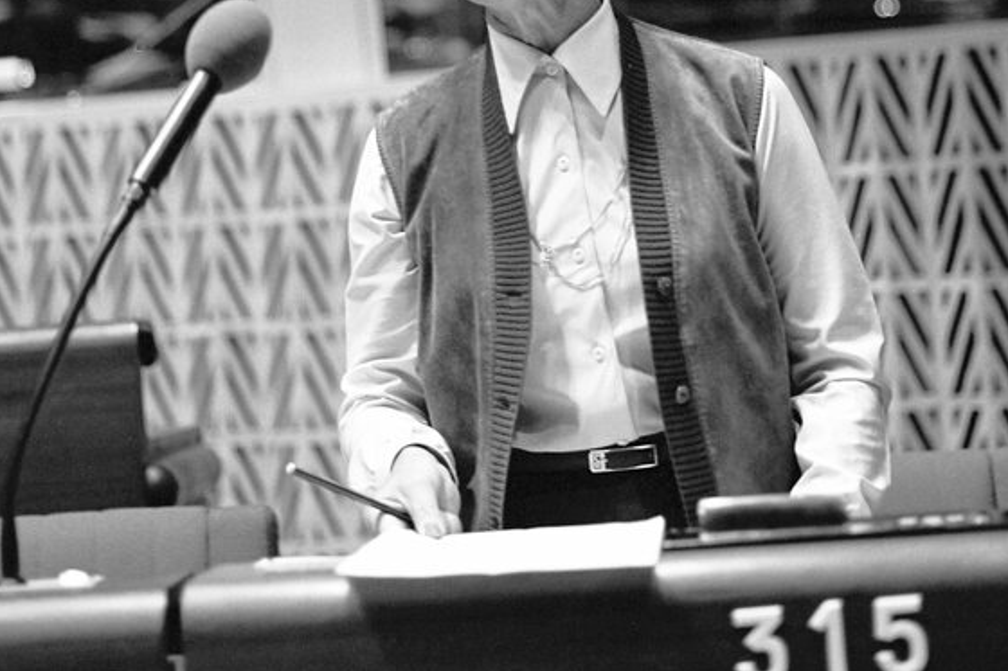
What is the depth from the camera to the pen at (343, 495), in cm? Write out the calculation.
Edge pixels: (286, 465), (413, 521)
Actual size across the line of sight ≈ 12.0 cm
Apparent size = √((413 - 286)² + (521 - 465)²) = 139 px
Focal length ≈ 1930 px
Distance = focal length · actual size / apparent size = 1930 · 12.0 / 139 = 166.6 cm
